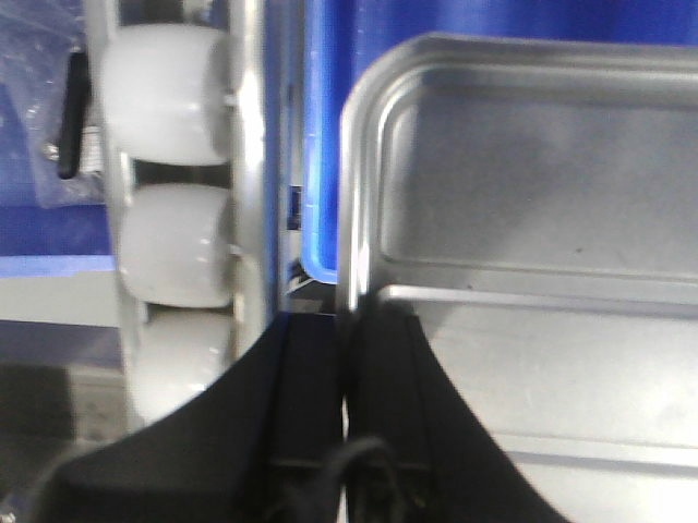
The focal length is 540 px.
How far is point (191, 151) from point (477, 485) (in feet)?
0.301

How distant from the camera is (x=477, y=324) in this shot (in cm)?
12.1

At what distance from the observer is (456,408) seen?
0.261 feet

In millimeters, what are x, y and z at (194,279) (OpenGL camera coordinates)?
(-34, -10, -128)

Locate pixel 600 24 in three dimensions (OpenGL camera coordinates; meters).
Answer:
(0.259, 0.210, -0.533)

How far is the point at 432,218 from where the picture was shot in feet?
0.373

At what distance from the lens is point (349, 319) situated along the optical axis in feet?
0.366

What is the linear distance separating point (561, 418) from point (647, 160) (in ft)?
0.205

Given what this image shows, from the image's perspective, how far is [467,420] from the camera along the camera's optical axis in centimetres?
7.7

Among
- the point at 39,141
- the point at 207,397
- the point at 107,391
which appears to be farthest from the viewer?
the point at 39,141

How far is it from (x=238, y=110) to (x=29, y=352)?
131 millimetres

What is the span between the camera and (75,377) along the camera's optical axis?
0.189 metres

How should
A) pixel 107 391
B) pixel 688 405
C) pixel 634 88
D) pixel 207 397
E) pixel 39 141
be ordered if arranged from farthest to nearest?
pixel 39 141, pixel 107 391, pixel 688 405, pixel 634 88, pixel 207 397

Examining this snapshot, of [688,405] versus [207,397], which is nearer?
[207,397]

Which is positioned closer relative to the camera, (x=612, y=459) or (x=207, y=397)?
(x=207, y=397)

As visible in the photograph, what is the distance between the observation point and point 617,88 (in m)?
0.101

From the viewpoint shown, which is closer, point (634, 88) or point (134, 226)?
point (634, 88)

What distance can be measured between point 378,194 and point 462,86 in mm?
27

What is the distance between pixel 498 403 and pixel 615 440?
0.029 m

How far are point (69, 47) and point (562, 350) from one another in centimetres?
57.6

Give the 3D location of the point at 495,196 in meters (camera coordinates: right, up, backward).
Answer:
(0.033, 0.008, -0.112)

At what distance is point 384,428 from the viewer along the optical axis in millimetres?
74

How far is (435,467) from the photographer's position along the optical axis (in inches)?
2.56
